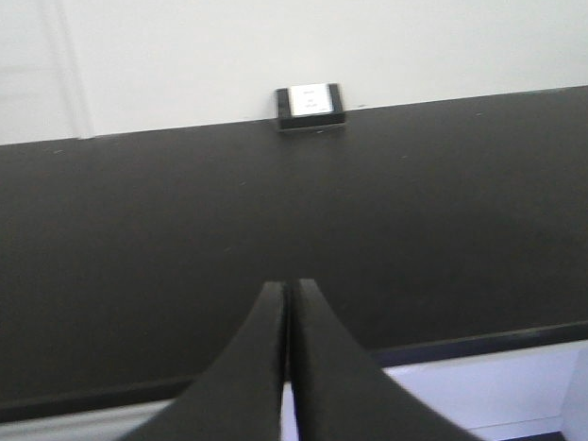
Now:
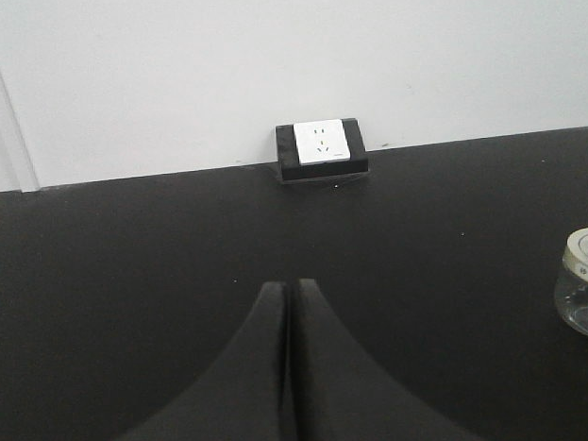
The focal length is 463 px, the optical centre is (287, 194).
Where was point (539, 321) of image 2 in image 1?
[441, 197]
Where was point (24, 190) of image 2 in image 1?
[81, 137]
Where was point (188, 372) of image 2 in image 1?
[212, 224]
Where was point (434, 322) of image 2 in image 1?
[373, 199]
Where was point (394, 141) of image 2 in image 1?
[369, 102]
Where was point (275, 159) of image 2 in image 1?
[274, 115]
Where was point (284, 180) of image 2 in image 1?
[280, 129]
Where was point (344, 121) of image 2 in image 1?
[330, 85]
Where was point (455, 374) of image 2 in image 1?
[379, 221]
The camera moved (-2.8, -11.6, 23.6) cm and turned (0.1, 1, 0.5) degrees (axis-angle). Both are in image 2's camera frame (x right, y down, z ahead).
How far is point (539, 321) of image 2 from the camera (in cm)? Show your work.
Same point in image 1: (441, 197)
Lens distortion: small
With the camera's turn undone = (441, 197) rotated by (-0.1, -1, -0.5) degrees = (432, 196)
Parallax in y = 196 − 321 = -125 px
Pixels from centre = 196 − 194 = 2 px
Depth = (focal length × move down − pixels from centre × move ahead) ÷ parallax = (463 × (-11.6) − 2 × 23.6) ÷ (-125) = (-5370.8 − 47.2) ÷ (-125) = -5418 ÷ (-125) = 43.3 cm
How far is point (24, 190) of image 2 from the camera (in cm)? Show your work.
Same point in image 1: (81, 137)
Lens distortion: small
With the camera's turn undone = (81, 137) rotated by (-0.1, -1, -0.5) degrees = (71, 139)
Parallax in y = 139 − 190 = -51 px
Pixels from centre = 139 − 194 = -55 px
Depth = (focal length × move down − pixels from centre × move ahead) ÷ parallax = (463 × (-11.6) − (-55) × 23.6) ÷ (-51) = (-5370.8 − (-1298)) ÷ (-51) = -4072.8 ÷ (-51) = 79.9 cm
